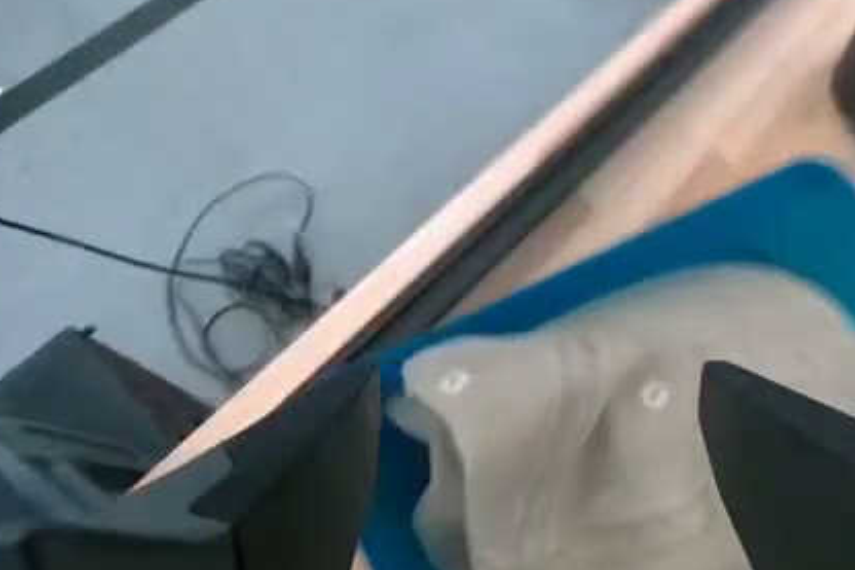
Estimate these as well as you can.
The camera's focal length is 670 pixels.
The TCP must translate sideways to align with the tray near (849, 235), by 16 centimetres to the right.
The forward offset of the tray near (849, 235) from the gripper's fingertips along the gripper's pointing direction is 20 centimetres.
